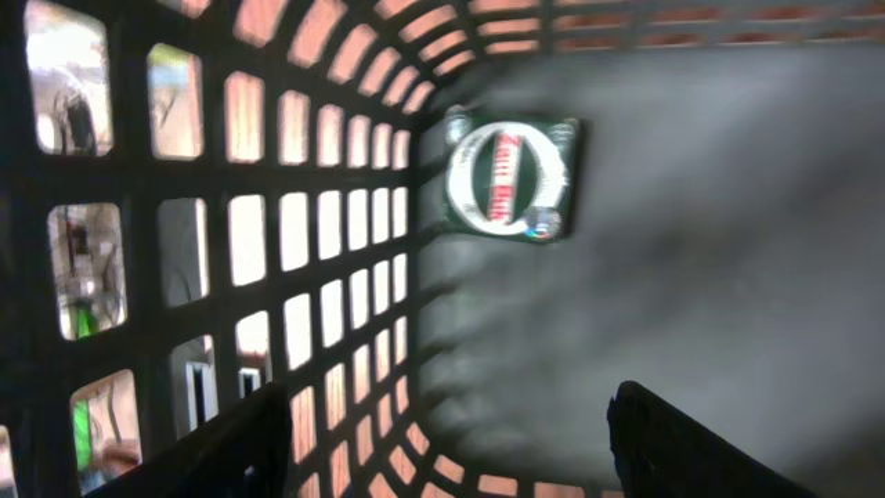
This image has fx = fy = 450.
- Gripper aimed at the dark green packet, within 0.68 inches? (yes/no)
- no
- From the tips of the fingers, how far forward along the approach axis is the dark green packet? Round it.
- About 6 inches along the axis.
